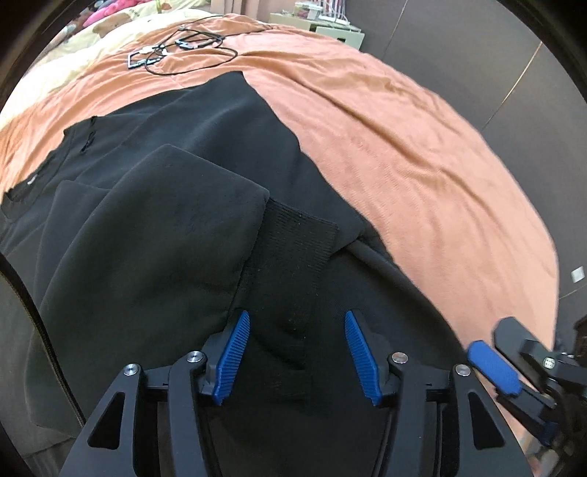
Looking at the orange blanket near (403, 147) and the black fleece garment near (176, 190), the camera sits closer to the black fleece garment.
The range from the camera to the spot at pixel (372, 371) is 71 millimetres.
The z-distance from the camera to the spot at pixel (252, 283) is 128 millimetres.
From the viewpoint of this photo, the ribbed cuff near (293, 242) is 136 millimetres away.
